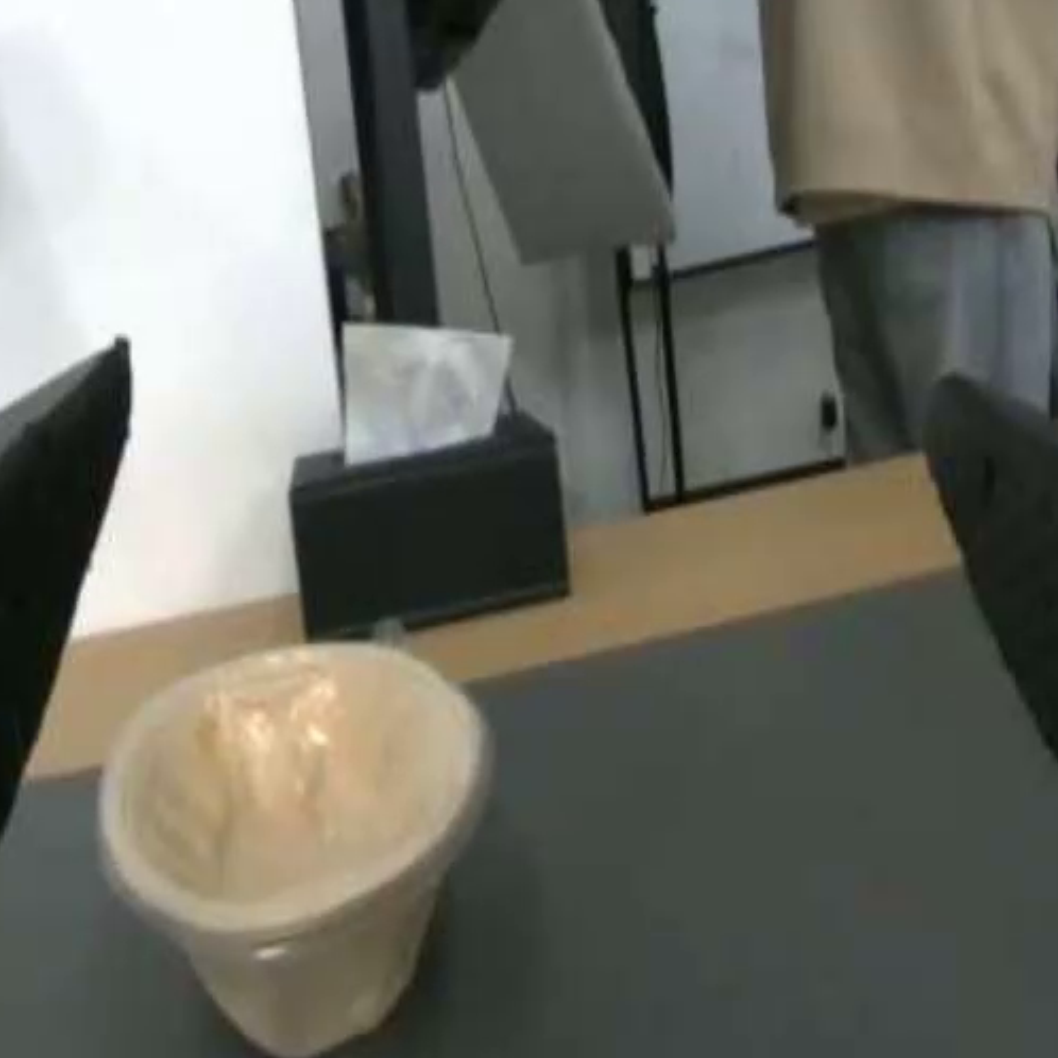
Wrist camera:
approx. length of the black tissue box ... 20cm
